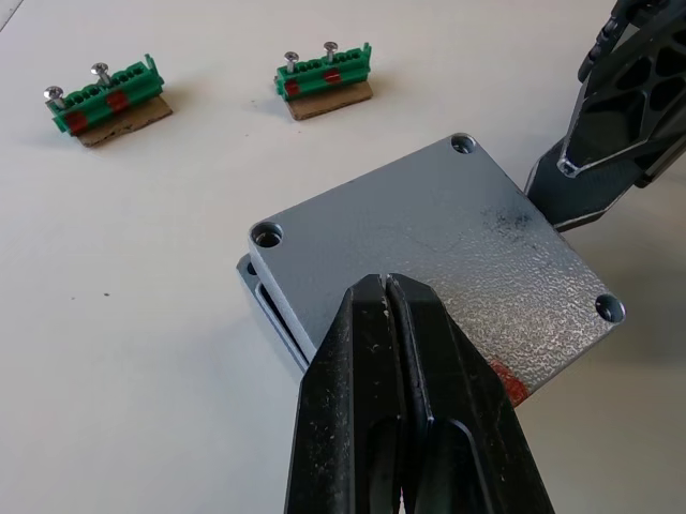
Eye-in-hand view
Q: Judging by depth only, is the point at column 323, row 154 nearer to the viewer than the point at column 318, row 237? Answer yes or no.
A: no
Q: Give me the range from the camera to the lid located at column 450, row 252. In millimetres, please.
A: Approximately 113 mm.
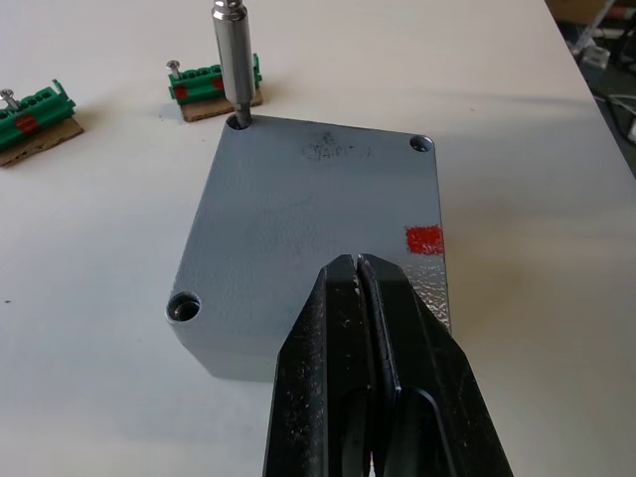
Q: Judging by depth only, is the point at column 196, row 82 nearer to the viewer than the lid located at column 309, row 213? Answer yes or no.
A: no
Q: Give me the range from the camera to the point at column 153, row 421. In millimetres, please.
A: Approximately 130 mm.
